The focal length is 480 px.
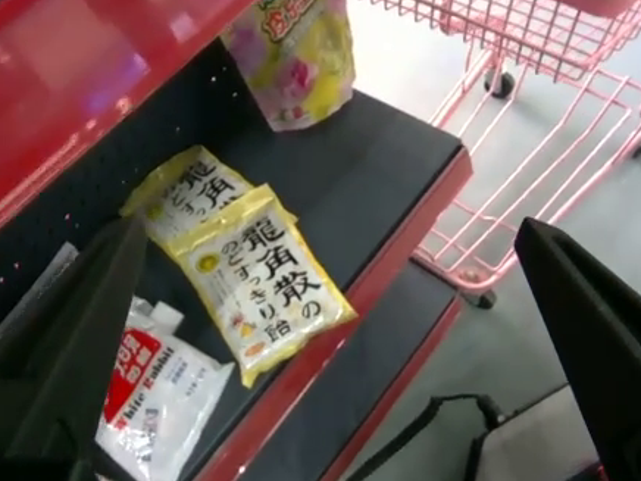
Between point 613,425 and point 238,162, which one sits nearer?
point 613,425

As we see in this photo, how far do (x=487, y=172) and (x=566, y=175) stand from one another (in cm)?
16.8

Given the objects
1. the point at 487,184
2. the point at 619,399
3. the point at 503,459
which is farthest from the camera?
the point at 487,184

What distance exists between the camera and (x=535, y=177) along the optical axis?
3.603 feet

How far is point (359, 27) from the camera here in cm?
138.3

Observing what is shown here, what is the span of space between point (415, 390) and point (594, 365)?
89.5 centimetres

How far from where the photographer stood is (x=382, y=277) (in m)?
0.556

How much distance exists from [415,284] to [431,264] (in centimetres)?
5.0

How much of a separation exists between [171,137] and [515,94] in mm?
899

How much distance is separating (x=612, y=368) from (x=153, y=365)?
44.5 cm

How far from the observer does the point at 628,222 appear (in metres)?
1.067

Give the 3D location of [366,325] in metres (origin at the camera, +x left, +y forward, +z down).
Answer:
(-0.085, 0.911, 0.161)

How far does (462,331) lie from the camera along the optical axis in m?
0.989

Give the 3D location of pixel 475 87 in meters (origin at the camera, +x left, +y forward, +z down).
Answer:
(-0.379, 1.222, -0.375)

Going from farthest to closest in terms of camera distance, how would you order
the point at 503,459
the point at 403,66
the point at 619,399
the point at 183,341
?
1. the point at 403,66
2. the point at 503,459
3. the point at 183,341
4. the point at 619,399

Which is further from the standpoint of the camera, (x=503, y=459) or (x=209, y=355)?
(x=503, y=459)

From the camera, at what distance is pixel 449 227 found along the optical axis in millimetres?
1034

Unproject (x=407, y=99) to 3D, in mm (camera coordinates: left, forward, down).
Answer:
(-219, 1250, -356)

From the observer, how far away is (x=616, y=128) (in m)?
1.111

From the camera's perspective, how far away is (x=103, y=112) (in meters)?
0.147

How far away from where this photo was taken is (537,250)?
0.118 metres

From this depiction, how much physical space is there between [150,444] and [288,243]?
242mm
